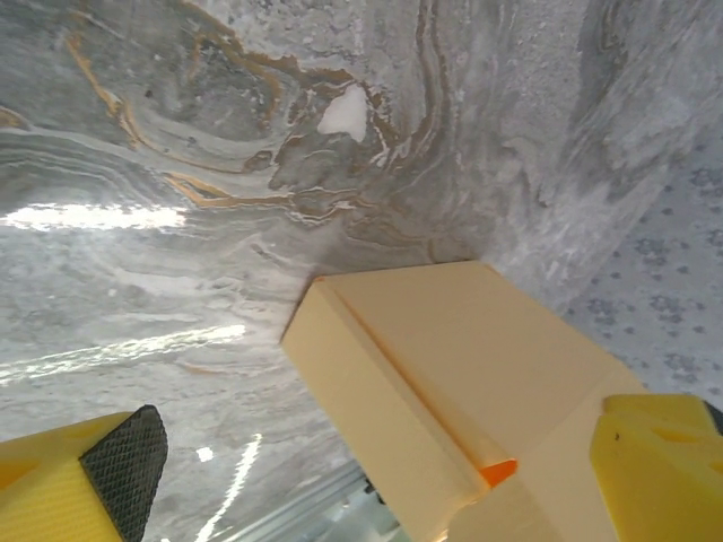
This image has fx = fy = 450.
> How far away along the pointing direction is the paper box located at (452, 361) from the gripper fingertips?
8.1 centimetres
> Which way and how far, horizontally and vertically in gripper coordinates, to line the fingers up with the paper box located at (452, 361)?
right by 3.3 centimetres, then down by 4.1 centimetres
